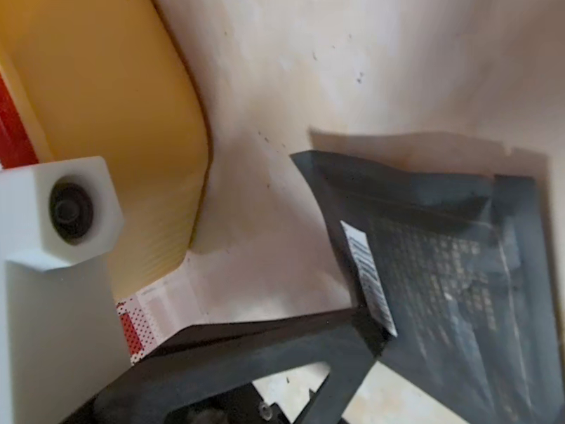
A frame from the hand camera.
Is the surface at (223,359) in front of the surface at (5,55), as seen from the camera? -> Yes
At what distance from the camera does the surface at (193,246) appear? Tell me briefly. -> About 361 mm.
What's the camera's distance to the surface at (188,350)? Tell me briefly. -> Estimated at 175 mm.
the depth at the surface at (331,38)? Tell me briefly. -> Looks like 130 mm.
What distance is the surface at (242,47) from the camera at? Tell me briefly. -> 180 mm, roughly.
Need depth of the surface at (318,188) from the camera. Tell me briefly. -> Somewhere near 160 mm.
